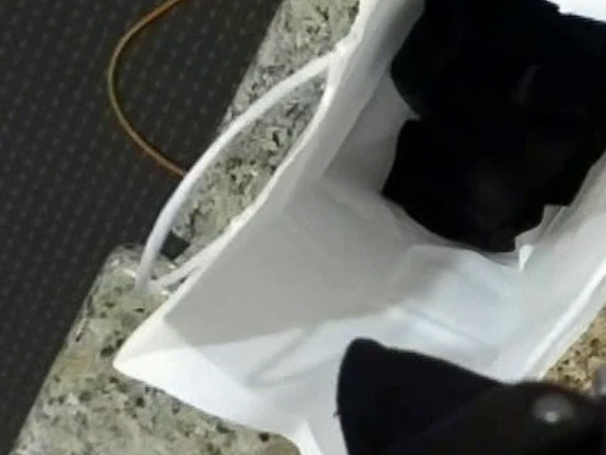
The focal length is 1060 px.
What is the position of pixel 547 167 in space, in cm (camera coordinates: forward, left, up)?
(62.3, -14.6, 3.6)

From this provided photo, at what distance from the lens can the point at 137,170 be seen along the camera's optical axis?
169.7 centimetres

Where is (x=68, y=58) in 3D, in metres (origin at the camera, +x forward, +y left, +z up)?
(1.669, 0.333, 0.249)

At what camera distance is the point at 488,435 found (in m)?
0.114

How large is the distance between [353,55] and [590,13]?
0.084m

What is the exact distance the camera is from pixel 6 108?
5.638 ft

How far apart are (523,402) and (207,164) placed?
2.054 feet

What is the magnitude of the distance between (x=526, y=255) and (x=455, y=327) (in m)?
0.114

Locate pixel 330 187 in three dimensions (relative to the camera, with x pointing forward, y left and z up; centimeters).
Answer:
(65.7, -1.8, 2.4)

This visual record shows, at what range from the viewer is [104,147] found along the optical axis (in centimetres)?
169.9

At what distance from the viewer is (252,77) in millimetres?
725

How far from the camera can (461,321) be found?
0.573 metres

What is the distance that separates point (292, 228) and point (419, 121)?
0.468 feet

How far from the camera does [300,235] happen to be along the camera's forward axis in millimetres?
577

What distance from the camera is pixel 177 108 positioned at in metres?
1.650

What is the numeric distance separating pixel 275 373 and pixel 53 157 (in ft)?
4.385

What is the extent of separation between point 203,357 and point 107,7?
1269 mm

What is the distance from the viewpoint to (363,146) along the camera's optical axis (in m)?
0.677
